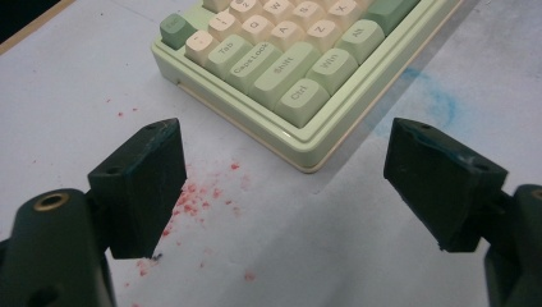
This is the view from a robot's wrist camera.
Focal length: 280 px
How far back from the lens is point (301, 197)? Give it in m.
roughly 0.14 m
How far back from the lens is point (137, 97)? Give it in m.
roughly 0.21 m
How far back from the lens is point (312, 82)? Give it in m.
roughly 0.13 m
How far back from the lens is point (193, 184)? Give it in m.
roughly 0.16 m
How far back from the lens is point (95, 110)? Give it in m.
roughly 0.21 m
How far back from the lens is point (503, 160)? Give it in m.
roughly 0.12 m
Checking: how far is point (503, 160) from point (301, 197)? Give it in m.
roughly 0.09 m
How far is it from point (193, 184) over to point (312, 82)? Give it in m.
roughly 0.09 m
